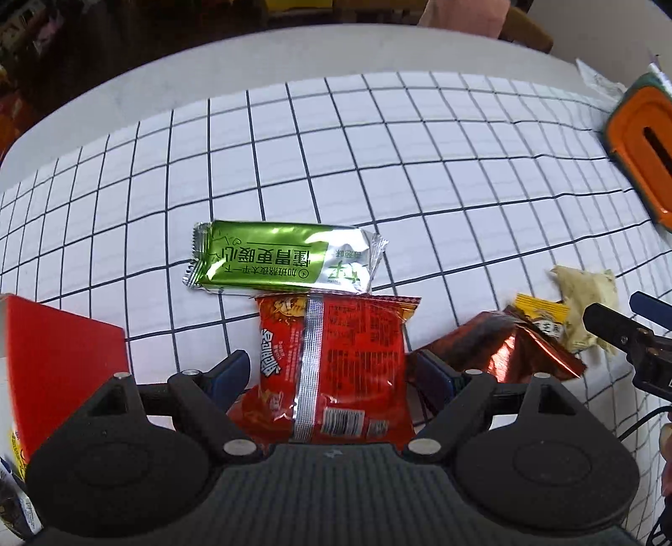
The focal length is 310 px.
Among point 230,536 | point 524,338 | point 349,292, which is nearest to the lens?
point 230,536

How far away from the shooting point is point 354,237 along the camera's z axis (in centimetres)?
19.5

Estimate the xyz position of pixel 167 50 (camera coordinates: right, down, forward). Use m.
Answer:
(-0.965, -1.350, 1.289)

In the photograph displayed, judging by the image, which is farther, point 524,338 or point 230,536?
point 524,338

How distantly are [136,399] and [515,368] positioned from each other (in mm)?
165

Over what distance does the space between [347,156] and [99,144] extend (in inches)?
9.94

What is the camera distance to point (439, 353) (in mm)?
163

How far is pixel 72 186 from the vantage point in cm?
21.9

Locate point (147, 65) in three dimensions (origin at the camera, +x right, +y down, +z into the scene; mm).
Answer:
(-230, -267, 271)

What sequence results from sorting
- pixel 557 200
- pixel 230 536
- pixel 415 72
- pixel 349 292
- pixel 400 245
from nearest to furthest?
1. pixel 230 536
2. pixel 349 292
3. pixel 400 245
4. pixel 557 200
5. pixel 415 72

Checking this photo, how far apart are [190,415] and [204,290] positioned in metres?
0.14

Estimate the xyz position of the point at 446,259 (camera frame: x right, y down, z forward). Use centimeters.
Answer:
(8.2, -1.5, 21.5)

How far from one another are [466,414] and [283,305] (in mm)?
118

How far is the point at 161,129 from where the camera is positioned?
0.24m

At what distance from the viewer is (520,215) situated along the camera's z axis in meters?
0.23

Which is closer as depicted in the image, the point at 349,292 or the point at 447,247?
the point at 349,292

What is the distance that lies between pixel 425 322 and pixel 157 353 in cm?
18.1

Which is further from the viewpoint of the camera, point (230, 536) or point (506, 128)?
point (506, 128)

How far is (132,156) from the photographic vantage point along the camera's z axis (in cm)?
22.9

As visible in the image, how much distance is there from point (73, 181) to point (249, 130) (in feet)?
0.62

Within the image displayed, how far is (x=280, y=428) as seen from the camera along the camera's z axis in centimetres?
12.9

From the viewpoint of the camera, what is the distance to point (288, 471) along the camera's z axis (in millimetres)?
53

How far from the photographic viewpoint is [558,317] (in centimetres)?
18.8
